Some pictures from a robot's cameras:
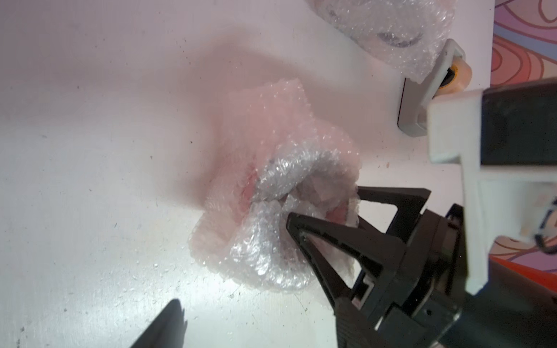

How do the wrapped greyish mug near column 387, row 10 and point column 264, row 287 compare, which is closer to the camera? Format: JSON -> {"answer": "point column 264, row 287"}
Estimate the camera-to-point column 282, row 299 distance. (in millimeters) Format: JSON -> {"answer_mm": 276}
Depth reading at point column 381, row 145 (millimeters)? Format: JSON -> {"answer_mm": 351}
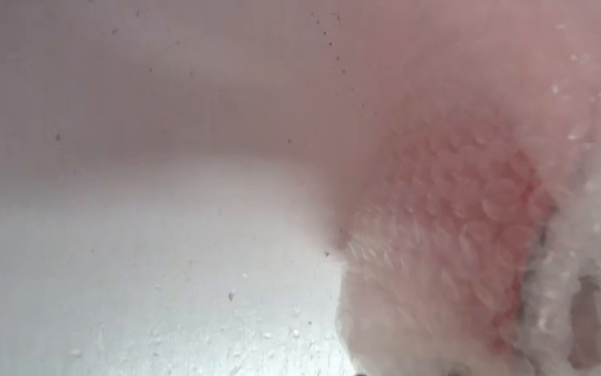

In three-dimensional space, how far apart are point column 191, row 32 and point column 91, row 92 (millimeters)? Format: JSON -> {"answer_mm": 31}
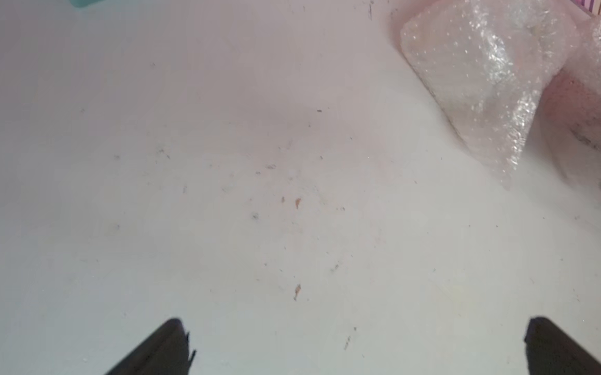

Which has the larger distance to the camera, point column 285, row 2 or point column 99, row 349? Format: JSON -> {"answer": "point column 285, row 2"}
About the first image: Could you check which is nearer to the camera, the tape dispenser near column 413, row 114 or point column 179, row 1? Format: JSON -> {"answer": "point column 179, row 1"}
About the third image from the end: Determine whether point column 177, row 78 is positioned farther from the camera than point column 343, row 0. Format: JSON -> {"answer": false}
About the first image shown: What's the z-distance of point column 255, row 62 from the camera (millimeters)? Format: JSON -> {"answer_mm": 237}
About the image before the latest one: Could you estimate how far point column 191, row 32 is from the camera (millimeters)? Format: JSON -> {"answer_mm": 135}
